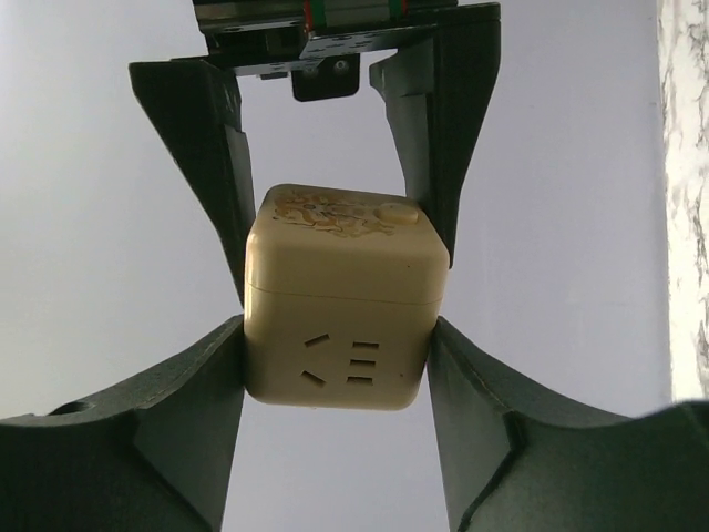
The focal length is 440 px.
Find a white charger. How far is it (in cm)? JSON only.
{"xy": [348, 265], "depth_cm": 11.3}
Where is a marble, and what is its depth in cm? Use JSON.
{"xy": [682, 19], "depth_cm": 53.2}
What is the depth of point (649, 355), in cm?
59.0
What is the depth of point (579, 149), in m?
0.621
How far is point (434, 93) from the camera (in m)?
0.142
